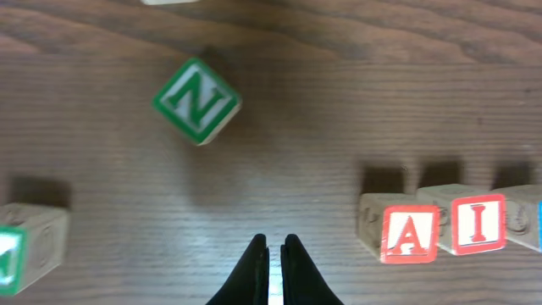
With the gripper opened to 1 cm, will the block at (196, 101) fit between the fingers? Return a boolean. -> false
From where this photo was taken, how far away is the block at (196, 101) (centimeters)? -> 12.3 cm
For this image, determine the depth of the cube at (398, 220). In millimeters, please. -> 137 mm
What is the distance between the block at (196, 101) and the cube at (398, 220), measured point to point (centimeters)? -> 11.3 cm
